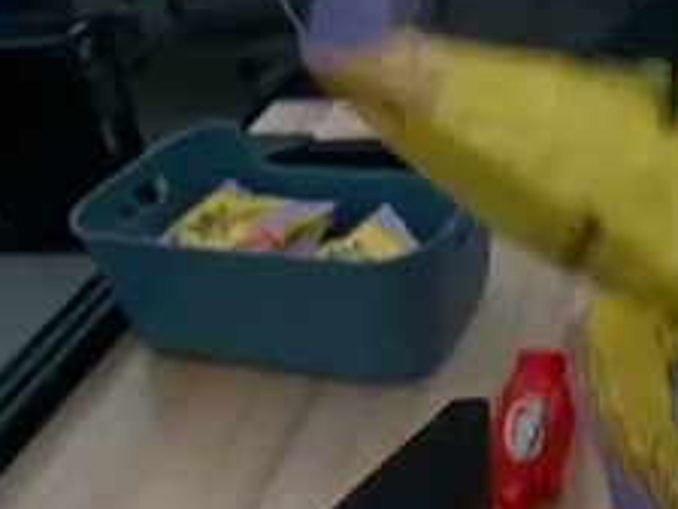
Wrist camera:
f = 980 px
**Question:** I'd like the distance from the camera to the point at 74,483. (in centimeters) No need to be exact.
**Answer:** Estimated at 46 cm.

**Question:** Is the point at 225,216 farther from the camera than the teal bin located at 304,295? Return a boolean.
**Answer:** true

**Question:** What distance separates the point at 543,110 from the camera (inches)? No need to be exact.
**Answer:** Maybe 3 in.

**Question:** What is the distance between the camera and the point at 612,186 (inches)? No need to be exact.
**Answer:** Around 3 in.

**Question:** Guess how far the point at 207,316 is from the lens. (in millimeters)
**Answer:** Its depth is about 502 mm.

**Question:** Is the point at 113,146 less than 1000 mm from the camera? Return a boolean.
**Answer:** false

